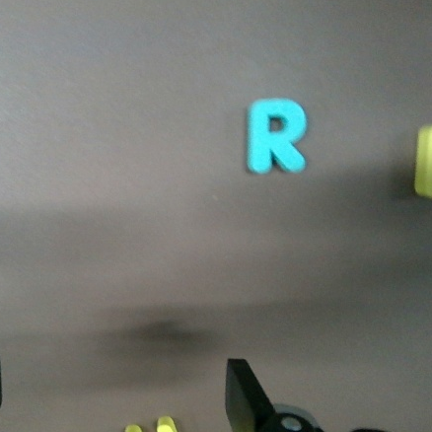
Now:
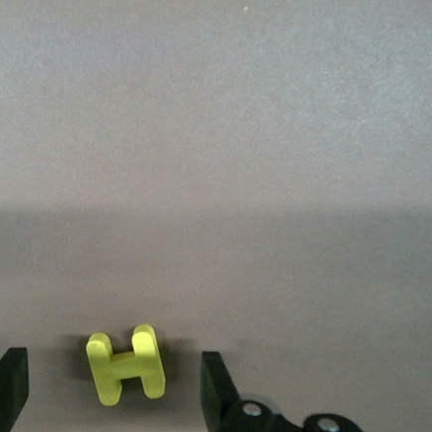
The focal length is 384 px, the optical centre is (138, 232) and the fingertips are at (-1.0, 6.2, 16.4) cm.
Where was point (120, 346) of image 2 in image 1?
out of view
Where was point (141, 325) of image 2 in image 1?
[163, 418]
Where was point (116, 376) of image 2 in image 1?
out of view
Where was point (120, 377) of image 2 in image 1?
out of view
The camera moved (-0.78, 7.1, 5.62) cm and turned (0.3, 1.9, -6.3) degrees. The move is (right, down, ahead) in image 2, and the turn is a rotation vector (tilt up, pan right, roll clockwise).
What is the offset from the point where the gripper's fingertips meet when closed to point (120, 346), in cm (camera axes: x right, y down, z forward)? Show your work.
Same point in image 1: out of view, so can't triangulate
Estimated depth ≈ 17.0 cm
Right of the camera = (x - centre x) * depth / focal length = (120 - 138) * 17.0 / 384 = -0.8 cm
Down from the camera = (y - centre y) * depth / focal length = (346 - 232) * 17.0 / 384 = 5.0 cm
From the fingertips = (right, down, depth) - fingertips = (-0.8, 5.0, 17.0) - (-1.0, 6.2, 16.4) = (0.2, -1.2, 0.6) cm
Between the fingers? maybe
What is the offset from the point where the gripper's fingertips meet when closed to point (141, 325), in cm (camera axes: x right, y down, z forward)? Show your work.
Same point in image 1: (163, 418)
Lens distortion: small
With the camera's turn undone = (163, 418) rotated by (-0.3, -1.9, 6.3) degrees = (130, 421)
Shift in y = 421 - 325 = 96 px
Pixels from centre = 421 - 232 = 189 px
Depth = (focal length * move down - pixels from centre * move ahead) / shift = (384 * 7.1 - 189 * 5.62) / 96 = (2726.4 - 1062.18) / 96 = 1664.22 / 96 = 17.3 cm
Right of the camera = (x - centre x) * depth / focal length = (141 - 138) * 17.3 / 384 = 0.1 cm
Down from the camera = (y - centre y) * depth / focal length = (325 - 232) * 17.3 / 384 = 4.2 cm
From the fingertips = (right, down, depth) - fingertips = (0.1, 4.2, 17.3) - (-1.0, 6.2, 16.4) = (1.1, -2.0, 0.9) cm
Between the fingers? no
